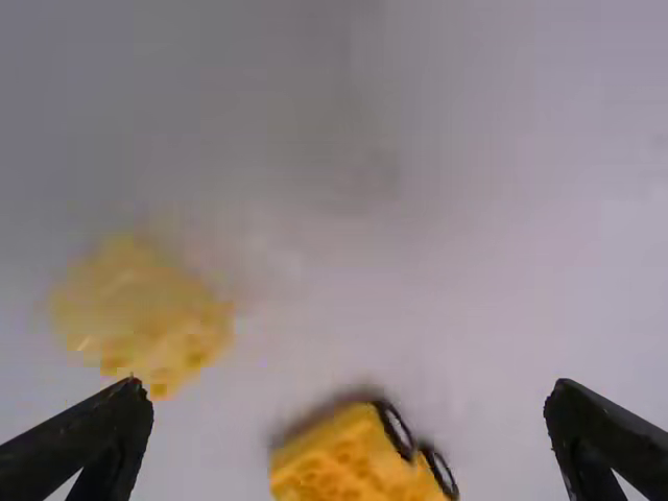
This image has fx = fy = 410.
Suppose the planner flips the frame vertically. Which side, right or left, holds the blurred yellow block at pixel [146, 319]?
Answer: Left.
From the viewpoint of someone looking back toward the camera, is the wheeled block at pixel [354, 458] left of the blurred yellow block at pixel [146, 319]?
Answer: Yes.
